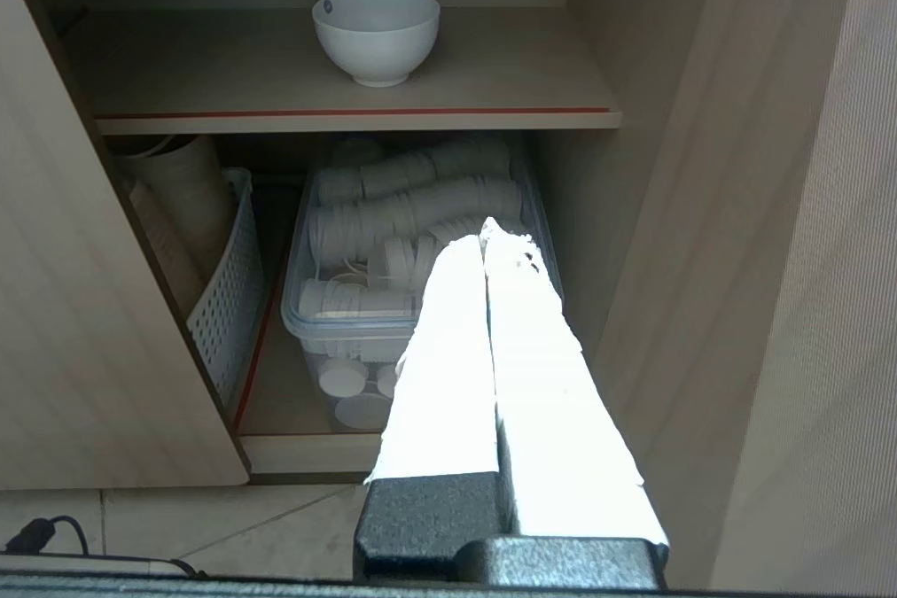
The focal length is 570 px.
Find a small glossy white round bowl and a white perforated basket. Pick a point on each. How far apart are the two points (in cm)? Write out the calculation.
Small glossy white round bowl: at (381, 11), depth ≈ 55.6 cm
White perforated basket: at (223, 320), depth ≈ 70.8 cm
Gap in the image plane ≈ 37.7 cm
Depth gap = 70.8 − 55.6 = 15.2 cm
Distance = √(gap in the image plane² + depth gap²) = √(37.7² + 15.2²) = 40.6 cm
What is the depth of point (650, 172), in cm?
44.1
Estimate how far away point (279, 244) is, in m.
0.926
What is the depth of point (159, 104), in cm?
50.8
